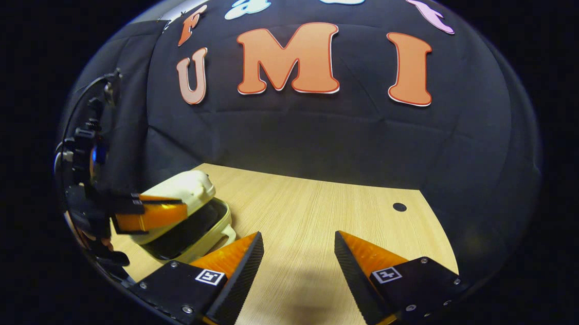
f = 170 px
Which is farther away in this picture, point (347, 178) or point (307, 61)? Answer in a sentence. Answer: As for point (347, 178) and point (307, 61), the farther away is point (347, 178).
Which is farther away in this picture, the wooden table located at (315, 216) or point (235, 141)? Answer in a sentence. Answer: As for the wooden table located at (315, 216) and point (235, 141), the farther away is point (235, 141).
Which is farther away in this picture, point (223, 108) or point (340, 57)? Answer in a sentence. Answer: As for point (223, 108) and point (340, 57), the farther away is point (223, 108).
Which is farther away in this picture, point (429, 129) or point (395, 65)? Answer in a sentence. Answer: As for point (429, 129) and point (395, 65), the farther away is point (429, 129).
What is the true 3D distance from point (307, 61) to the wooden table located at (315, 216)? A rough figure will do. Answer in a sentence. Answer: Point (307, 61) and the wooden table located at (315, 216) are 55 cm apart.
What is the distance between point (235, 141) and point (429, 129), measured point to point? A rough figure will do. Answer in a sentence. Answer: The distance separating point (235, 141) and point (429, 129) is roughly 76 cm.
